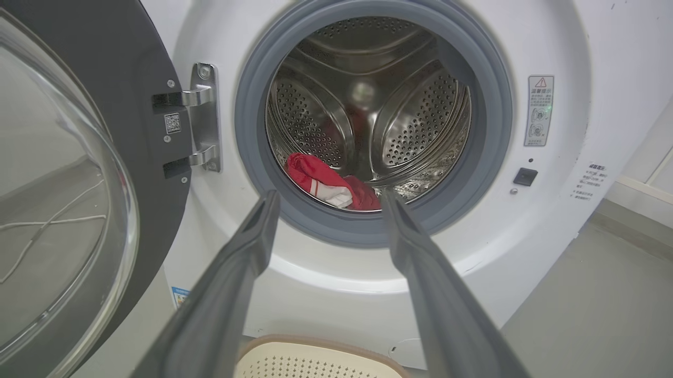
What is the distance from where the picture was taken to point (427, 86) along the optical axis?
66.6cm

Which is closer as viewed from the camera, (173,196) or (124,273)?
(124,273)

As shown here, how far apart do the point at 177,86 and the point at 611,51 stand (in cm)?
43.9

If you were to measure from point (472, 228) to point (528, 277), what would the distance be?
0.122 m

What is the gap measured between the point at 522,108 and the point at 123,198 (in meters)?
0.398

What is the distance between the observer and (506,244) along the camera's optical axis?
0.364 m

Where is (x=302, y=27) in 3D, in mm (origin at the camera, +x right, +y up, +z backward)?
(-35, 167, -276)

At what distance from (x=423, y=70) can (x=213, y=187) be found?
56.0 centimetres

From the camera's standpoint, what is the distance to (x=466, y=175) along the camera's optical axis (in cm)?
35.4

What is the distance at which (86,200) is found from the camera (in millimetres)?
234

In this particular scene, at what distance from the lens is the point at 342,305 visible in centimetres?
46.0

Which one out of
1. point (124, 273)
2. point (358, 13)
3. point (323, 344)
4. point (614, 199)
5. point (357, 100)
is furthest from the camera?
point (614, 199)

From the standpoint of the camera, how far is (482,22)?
0.257 meters

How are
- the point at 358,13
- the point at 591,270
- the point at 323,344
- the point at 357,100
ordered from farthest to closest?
the point at 591,270
the point at 357,100
the point at 323,344
the point at 358,13

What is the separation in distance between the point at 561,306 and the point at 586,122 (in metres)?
0.805

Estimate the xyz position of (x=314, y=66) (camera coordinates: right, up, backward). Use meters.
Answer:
(-0.052, 0.293, -0.657)

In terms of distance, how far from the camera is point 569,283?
88.0 centimetres

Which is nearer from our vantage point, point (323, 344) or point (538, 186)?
point (538, 186)

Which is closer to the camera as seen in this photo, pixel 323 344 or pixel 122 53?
pixel 122 53

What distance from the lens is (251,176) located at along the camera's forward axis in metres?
0.372

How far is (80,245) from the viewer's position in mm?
245

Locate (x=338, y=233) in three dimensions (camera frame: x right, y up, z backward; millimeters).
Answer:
(6, -81, -411)

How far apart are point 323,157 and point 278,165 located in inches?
13.28
